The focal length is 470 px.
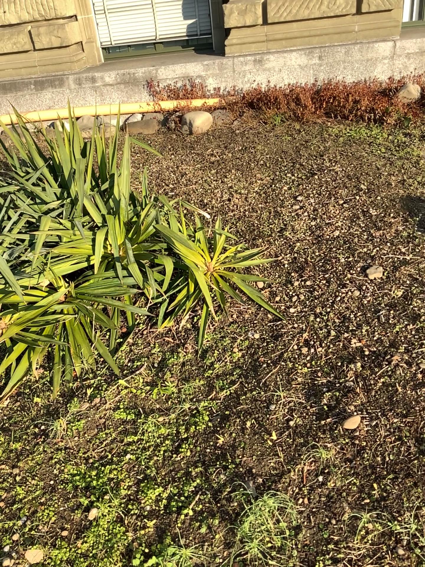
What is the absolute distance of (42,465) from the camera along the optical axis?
1.62 m

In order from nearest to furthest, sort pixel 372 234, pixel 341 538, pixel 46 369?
pixel 341 538 → pixel 46 369 → pixel 372 234

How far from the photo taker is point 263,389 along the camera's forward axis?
1.76 metres

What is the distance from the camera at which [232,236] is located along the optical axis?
2.74m

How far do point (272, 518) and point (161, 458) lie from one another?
0.42 meters

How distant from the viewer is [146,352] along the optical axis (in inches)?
79.3

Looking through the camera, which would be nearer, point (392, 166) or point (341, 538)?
point (341, 538)

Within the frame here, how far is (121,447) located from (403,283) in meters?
1.46

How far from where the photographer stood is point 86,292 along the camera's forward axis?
212cm

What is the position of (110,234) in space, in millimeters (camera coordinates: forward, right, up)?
(2236, -482, 203)

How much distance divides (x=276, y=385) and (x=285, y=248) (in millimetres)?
1067

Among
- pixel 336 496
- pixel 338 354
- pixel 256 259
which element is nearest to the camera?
pixel 336 496

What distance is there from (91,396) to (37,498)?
0.42 metres

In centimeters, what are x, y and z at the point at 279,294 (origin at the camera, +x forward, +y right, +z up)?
(225, 32, -8)

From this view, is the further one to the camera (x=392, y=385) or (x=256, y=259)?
(x=256, y=259)

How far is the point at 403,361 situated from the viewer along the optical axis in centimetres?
176

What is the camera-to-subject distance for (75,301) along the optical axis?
2139 millimetres

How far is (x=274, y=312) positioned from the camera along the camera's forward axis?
214 centimetres

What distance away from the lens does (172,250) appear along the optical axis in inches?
90.0

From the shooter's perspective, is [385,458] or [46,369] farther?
[46,369]

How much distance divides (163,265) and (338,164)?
2.13 metres

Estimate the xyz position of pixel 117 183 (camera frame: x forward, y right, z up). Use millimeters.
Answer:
(2285, -460, 456)

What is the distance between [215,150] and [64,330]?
2656 mm
